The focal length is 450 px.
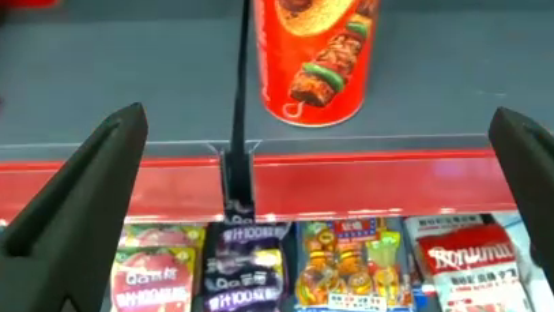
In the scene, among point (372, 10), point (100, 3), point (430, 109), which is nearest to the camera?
point (372, 10)

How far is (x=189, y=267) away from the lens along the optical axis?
0.597 metres

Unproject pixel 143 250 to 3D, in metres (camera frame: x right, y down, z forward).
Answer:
(-0.181, 0.126, 0.611)

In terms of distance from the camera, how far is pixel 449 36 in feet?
1.054

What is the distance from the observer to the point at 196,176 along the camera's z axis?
250 millimetres

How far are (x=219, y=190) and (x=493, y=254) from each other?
484 mm

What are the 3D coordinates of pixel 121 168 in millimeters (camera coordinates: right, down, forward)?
(-38, 3, 111)

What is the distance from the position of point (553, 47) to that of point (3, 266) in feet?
1.153

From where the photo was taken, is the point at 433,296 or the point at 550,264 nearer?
the point at 550,264

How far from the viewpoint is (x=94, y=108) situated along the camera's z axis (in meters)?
0.275

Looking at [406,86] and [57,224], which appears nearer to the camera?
[57,224]

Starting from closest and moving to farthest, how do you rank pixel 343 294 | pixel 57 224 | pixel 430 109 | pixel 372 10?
pixel 57 224 < pixel 372 10 < pixel 430 109 < pixel 343 294

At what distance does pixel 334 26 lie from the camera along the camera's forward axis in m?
0.211

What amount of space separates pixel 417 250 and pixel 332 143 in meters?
0.430

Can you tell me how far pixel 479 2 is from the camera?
35.2cm

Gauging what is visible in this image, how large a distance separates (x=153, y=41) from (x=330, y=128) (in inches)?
5.96

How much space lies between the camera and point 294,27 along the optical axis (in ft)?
0.699

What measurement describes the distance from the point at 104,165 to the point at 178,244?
1.756ft

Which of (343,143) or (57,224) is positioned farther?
(343,143)

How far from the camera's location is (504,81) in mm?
286

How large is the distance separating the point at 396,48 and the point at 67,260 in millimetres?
277

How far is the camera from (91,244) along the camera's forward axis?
93mm

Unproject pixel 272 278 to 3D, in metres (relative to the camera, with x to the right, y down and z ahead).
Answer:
(-0.006, 0.165, 0.608)
